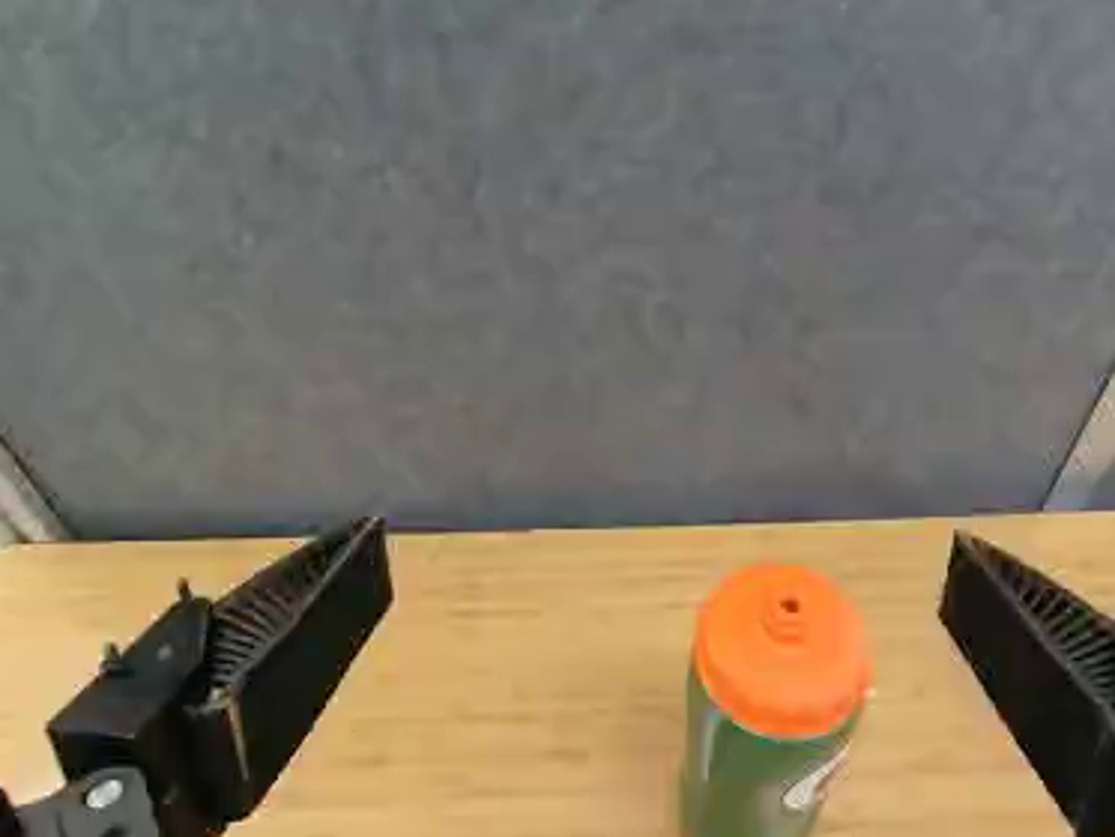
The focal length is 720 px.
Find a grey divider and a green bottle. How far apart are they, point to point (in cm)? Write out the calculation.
Grey divider: pixel (419, 168), depth: about 41.5 cm
Green bottle: pixel (778, 665), depth: about 27.5 cm
Difference across the image: about 29.7 cm
Depth difference = 41.5 - 27.5 = 14.0 cm
Total distance = sqrt(difference across the image^2 + depth difference^2) = sqrt(29.7^2 + 14.0^2) = 32.8 cm
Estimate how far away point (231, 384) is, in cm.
50.5
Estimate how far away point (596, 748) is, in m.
0.45
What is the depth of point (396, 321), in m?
0.48
